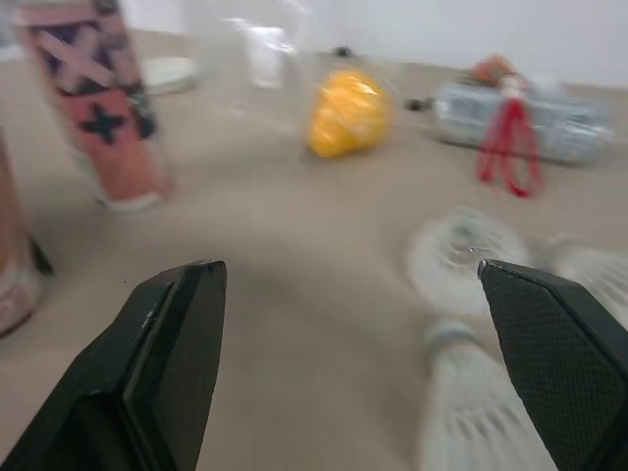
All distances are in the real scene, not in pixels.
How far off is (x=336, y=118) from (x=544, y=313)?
0.980 feet

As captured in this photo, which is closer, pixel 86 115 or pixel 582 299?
pixel 582 299

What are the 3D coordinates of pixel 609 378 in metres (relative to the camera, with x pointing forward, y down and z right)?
(0.059, 0.022, 0.045)

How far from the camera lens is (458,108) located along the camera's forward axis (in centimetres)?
36.6

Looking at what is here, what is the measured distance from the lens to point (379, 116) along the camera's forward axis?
14.35 inches

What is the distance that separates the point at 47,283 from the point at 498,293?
0.28 meters

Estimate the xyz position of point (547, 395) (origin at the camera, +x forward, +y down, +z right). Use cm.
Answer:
(7.3, 3.1, 4.4)

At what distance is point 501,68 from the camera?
382 millimetres

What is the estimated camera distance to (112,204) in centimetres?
30.7

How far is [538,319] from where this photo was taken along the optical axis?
7.7 cm

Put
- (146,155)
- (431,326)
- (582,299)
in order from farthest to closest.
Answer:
1. (146,155)
2. (431,326)
3. (582,299)

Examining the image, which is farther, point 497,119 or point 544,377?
point 497,119

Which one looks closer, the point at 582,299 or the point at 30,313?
the point at 582,299

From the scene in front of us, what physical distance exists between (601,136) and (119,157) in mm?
410

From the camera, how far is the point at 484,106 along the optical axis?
0.35 meters

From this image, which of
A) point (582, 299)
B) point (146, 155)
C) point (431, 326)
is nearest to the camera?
point (582, 299)

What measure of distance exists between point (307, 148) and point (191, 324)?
33.9cm

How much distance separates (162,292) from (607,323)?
0.08m

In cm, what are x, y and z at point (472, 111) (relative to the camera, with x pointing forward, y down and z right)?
(36.1, -11.7, 14.8)

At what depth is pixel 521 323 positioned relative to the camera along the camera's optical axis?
8.3 cm

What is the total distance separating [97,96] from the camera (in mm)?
253

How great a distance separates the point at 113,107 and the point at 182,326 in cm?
25.0

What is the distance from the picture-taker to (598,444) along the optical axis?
0.198 ft
